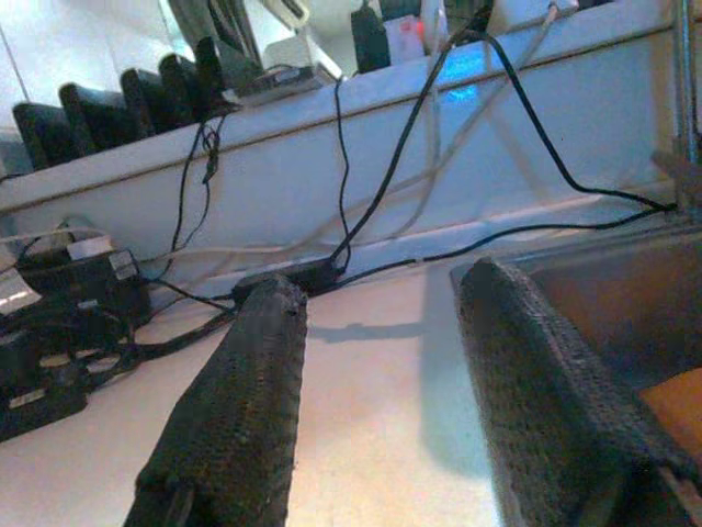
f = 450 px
Weighing point (x=93, y=35) against point (x=565, y=23) for camera distance, the nearer is point (x=565, y=23).
Ranking point (x=566, y=217) and point (x=700, y=158) by depth, the farther comes out as point (x=566, y=217).
Comparing point (x=131, y=342) and point (x=165, y=322), the more distant object is point (x=165, y=322).
The scene depth at point (x=263, y=395) is 0.067 metres.
